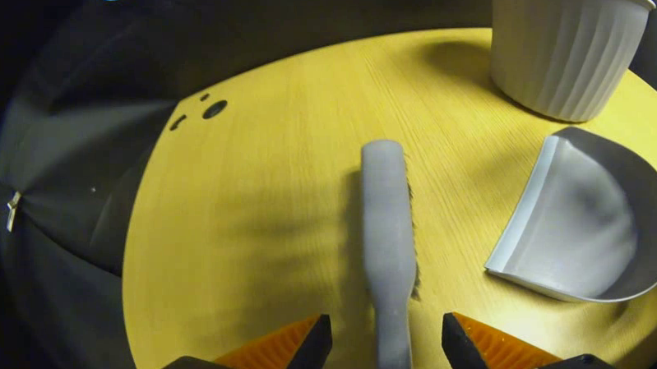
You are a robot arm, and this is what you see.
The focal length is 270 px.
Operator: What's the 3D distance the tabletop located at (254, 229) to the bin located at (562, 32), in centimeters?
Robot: 29.8
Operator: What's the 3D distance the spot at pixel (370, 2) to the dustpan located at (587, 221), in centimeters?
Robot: 37.2
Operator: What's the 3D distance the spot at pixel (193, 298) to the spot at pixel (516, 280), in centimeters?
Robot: 24.5
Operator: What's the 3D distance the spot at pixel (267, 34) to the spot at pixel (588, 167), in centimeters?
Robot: 41.4
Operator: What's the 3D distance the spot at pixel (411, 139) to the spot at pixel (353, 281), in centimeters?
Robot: 13.5
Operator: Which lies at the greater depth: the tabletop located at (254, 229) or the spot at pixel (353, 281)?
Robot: tabletop located at (254, 229)
